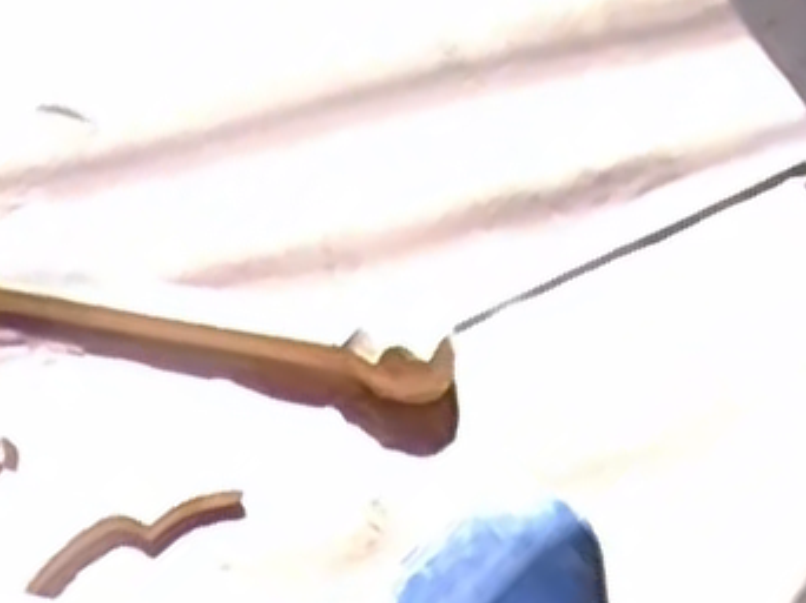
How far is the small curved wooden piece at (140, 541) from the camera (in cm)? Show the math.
Opposite edges: (26, 585), (242, 498)
Actual size ≈ 12.6 cm
Apparent size = √((242 − 26)² + (585 − 498)²) = 233 px
Focal length ≈ 1560 px
Depth = focal length × actual size ÷ apparent size = 1560 × 12.6 ÷ 233 = 84.4 cm
